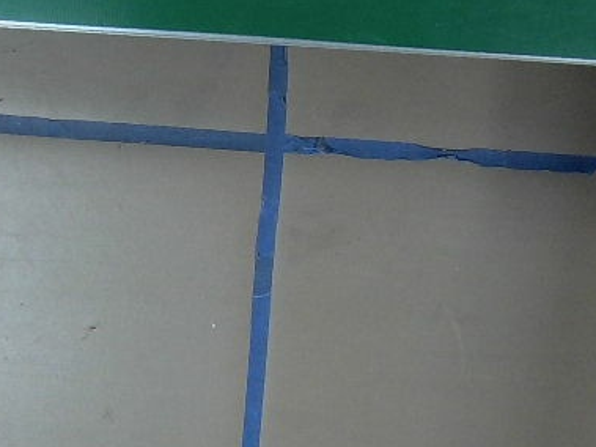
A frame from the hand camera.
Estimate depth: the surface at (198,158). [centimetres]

39.3 cm

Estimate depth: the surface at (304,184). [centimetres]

39.8 cm

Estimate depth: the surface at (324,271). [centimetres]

40.7 cm

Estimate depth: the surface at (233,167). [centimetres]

39.5 cm

